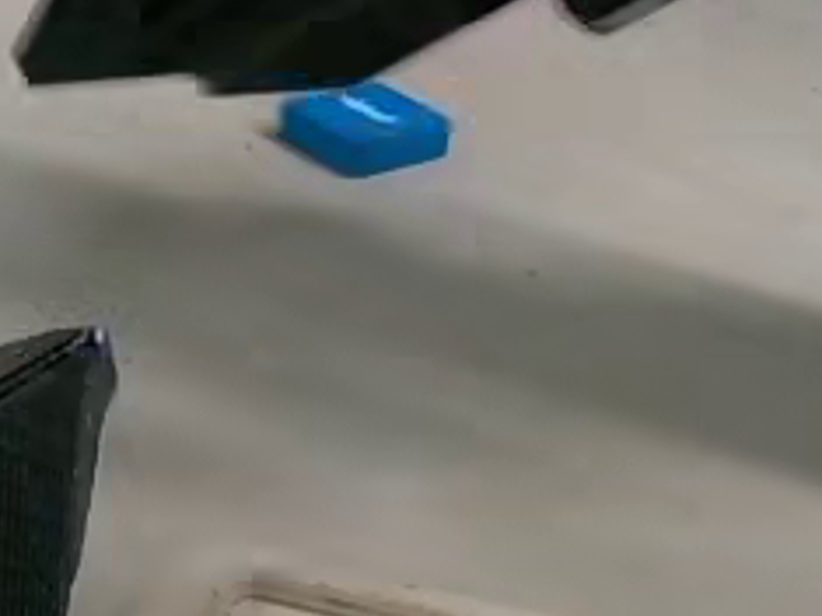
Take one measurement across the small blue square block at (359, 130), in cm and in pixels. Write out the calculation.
Real span ≈ 3.8 cm
Opposite edges: (287, 145), (441, 115)
Span in the image = sqrt((441 - 287)^2 + (145 - 115)^2) = 157 px
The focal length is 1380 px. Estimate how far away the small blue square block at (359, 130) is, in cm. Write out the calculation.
Distance from the camera = focal length * real span / span in the image = 1380 * 3.8 / 157 = 33.4 cm
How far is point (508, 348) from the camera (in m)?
0.27
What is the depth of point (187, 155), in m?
0.32
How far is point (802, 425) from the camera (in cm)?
25.6
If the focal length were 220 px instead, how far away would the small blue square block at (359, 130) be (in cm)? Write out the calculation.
Distance from the camera = focal length * real span / span in the image = 220 * 3.8 / 157 = 5.3 cm
